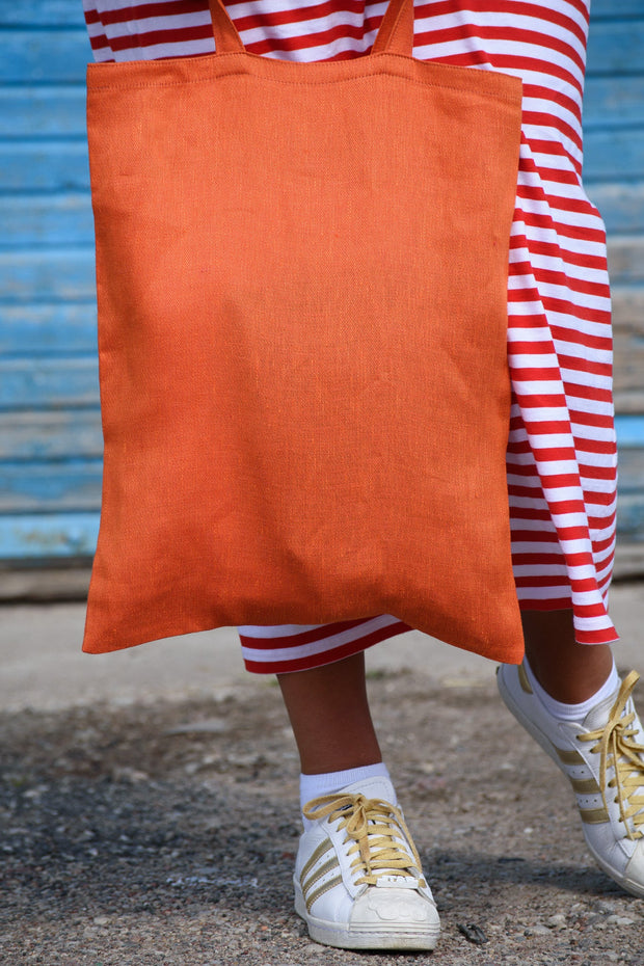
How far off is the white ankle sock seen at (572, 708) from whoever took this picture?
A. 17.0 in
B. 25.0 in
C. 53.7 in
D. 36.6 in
C
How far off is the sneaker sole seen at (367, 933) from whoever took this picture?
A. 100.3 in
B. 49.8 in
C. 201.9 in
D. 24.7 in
B
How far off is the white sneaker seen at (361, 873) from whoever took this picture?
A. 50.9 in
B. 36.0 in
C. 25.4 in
A
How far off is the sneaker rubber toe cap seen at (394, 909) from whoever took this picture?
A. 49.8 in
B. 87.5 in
A
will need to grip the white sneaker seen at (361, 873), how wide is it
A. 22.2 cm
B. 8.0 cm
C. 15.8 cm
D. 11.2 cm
D
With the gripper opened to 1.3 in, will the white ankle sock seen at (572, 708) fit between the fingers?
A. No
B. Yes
A
